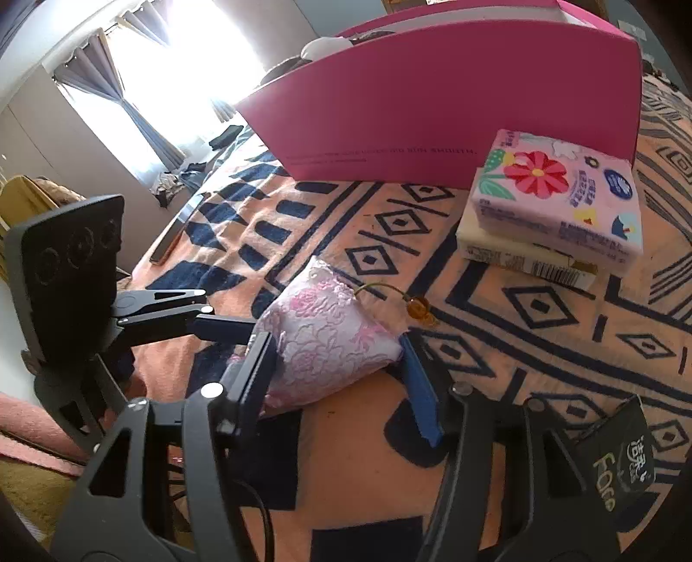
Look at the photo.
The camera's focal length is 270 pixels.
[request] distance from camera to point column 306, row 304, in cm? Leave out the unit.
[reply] 11.8
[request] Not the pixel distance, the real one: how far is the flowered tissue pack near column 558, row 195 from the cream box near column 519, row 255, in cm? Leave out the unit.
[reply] 3.6
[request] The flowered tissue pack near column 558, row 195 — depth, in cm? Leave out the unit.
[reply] 6.6
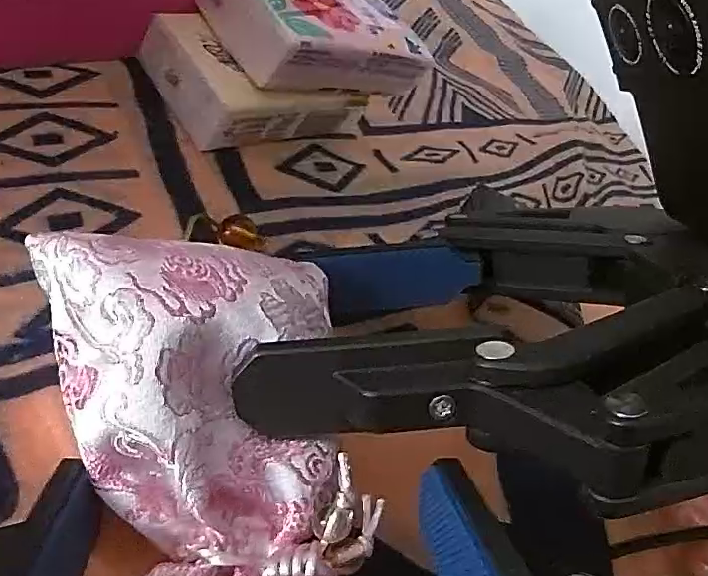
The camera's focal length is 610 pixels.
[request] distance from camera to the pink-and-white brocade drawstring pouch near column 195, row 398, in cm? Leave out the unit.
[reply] 10.9
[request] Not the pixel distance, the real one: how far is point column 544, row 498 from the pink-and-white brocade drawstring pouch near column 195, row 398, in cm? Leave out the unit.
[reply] 12.4
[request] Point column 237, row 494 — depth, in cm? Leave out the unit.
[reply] 11.1
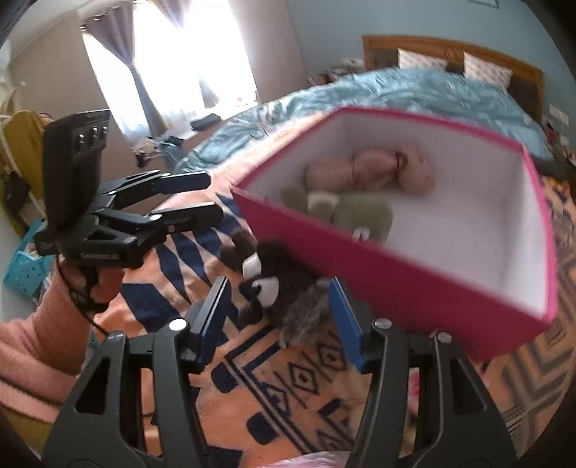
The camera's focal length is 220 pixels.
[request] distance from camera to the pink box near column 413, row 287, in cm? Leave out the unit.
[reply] 12.0
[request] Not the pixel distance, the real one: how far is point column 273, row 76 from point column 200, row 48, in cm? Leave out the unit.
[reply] 89.9
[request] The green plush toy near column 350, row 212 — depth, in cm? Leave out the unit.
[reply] 20.3
